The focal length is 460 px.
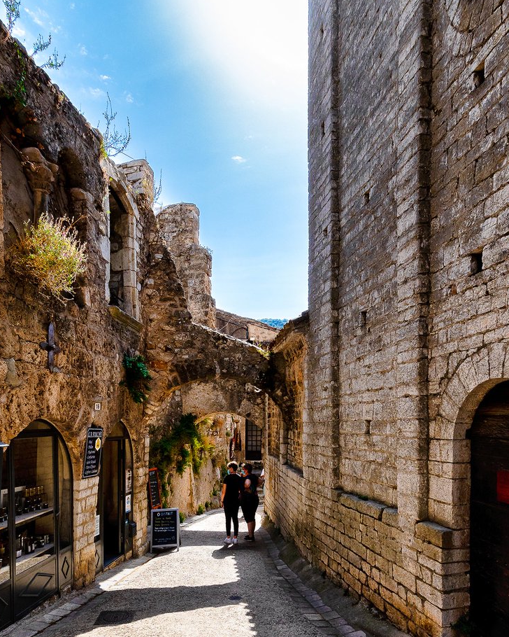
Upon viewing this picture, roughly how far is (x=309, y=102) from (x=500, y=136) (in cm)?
597

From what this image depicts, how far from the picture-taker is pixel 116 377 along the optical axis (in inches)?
288

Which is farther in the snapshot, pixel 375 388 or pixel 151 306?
pixel 151 306

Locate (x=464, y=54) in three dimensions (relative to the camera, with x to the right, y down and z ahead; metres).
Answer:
(1.79, -2.23, 3.96)

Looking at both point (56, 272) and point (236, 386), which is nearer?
point (56, 272)

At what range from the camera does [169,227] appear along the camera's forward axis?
19595mm

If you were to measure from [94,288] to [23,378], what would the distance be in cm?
212

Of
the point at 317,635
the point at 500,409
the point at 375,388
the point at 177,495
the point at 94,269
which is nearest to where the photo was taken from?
the point at 500,409

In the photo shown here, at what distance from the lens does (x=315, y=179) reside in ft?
26.6

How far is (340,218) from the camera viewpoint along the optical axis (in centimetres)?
701

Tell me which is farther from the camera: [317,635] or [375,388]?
[375,388]

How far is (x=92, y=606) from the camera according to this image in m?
5.46

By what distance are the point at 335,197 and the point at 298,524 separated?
5728mm

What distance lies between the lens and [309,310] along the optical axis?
805cm

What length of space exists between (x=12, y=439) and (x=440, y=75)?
5518 mm

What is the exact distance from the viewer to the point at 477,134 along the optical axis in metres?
3.74

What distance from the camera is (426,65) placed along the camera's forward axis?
4.54m

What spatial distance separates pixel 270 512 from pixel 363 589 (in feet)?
25.5

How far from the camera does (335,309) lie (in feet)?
22.6

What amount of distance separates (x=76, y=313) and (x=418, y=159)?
4397mm

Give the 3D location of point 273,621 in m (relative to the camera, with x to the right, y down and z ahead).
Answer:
(0.21, 3.35, 4.95)

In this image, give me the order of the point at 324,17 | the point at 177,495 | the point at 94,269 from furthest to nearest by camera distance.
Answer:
1. the point at 177,495
2. the point at 324,17
3. the point at 94,269

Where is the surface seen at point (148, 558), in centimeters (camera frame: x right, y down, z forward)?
(-186, 423, 808)
